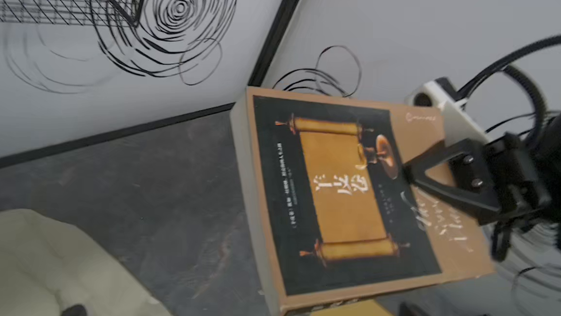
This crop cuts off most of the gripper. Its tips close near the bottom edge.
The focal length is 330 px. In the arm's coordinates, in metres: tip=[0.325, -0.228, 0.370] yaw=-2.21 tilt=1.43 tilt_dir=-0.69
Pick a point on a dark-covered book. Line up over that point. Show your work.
Dark-covered book: at (353, 235)
Going straight down, the gripper lands: below the picture
Gap right in the picture ≈ 0.107 m
Gap up in the picture ≈ 0.102 m
Picture right, in the arm's axes = (cos(yaw), sin(yaw)) = (cos(-2.21), sin(-2.21)) = (-0.597, -0.803)
Picture up, in the arm's axes = (-sin(yaw), cos(yaw)) = (0.803, -0.597)
Move = gap right × picture right + gap up × picture up = 0.107 × (-0.597, -0.803) + 0.102 × (0.803, -0.597) = (0.018, -0.147) m
New position = tip + move = (0.325, -0.228) + (0.018, -0.147) = (0.343, -0.375) m
Length of the move = √(0.018² + (-0.147)²) = 0.148 m
Lined up before the move (within 0.02 m)? 0.148 ≥ 0.02, so no
